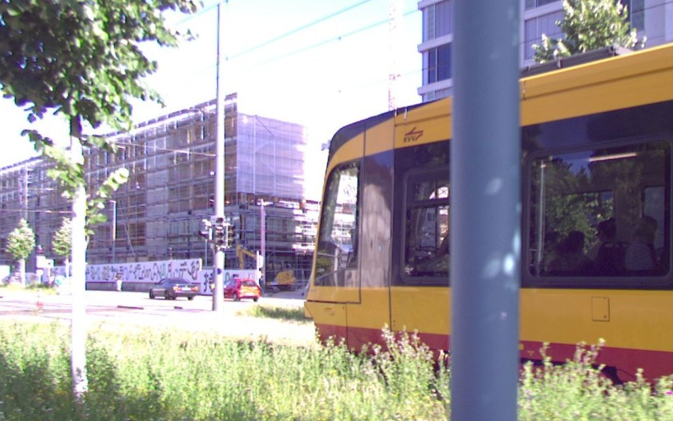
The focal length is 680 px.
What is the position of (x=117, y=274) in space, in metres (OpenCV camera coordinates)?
(-24.14, 7.09, 78.93)

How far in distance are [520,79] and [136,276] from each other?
74080 mm

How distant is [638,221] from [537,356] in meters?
1.59

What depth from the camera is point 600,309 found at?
19.2 feet

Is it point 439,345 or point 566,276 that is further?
point 439,345

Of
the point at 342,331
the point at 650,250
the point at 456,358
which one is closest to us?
the point at 650,250

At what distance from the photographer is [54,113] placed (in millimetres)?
6770

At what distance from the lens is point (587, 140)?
616 cm

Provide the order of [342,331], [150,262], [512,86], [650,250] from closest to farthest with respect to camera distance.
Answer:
[512,86]
[650,250]
[342,331]
[150,262]

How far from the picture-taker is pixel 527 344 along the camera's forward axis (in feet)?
21.1

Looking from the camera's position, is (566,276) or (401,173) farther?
(401,173)

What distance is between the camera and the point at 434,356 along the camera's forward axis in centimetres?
680

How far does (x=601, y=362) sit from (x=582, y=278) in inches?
30.4

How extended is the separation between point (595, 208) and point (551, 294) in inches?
35.9

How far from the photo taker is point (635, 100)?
5818 mm

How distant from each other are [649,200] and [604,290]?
3.07 ft

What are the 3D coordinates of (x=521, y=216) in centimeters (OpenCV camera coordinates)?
(81, 3, 289)

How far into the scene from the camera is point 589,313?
593 centimetres

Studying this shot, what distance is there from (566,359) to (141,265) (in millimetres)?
76387

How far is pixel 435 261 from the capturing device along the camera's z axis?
7.36 metres

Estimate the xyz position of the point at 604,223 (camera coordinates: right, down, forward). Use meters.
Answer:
(2.41, 0.11, 5.87)

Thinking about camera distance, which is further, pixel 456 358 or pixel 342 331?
pixel 342 331

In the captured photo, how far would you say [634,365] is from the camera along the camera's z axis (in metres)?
5.57
